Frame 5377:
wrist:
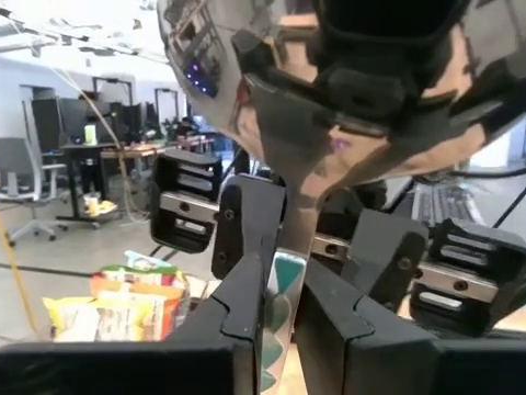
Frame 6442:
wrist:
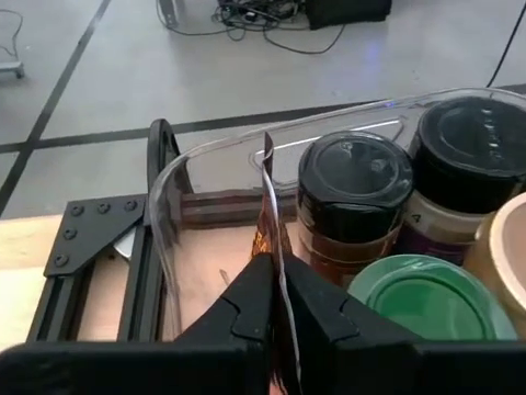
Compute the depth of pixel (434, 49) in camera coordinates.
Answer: around 1.86 meters
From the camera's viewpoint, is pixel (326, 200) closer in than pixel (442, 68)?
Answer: yep
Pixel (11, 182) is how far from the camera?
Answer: around 1.49 meters
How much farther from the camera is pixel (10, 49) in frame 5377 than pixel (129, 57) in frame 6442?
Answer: 2.86 meters
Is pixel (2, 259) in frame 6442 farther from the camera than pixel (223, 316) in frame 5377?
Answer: yep
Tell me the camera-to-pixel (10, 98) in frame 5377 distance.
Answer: around 4.99 meters
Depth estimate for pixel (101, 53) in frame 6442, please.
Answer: around 2.15 meters
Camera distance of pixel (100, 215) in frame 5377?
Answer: around 4.11 meters
